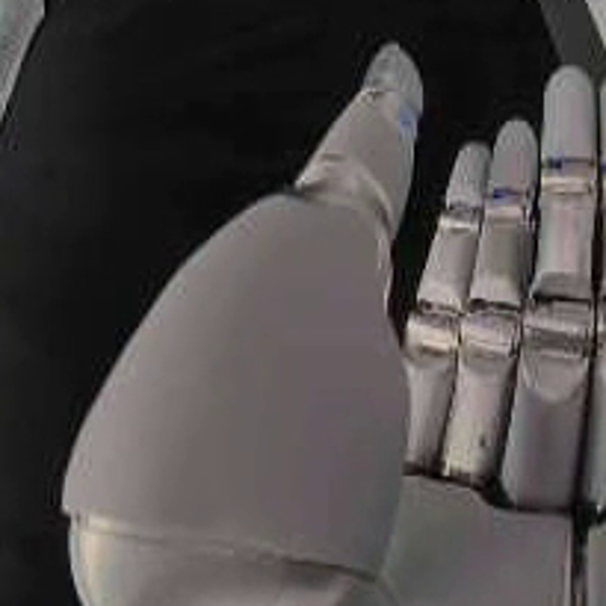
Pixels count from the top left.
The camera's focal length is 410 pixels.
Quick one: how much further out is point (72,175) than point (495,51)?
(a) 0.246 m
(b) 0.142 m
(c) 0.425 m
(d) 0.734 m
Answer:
c
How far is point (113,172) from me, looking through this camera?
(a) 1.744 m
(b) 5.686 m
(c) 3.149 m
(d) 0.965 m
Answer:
d
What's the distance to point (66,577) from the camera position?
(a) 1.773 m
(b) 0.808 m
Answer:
b
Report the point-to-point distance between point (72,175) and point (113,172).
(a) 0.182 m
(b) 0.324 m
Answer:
a
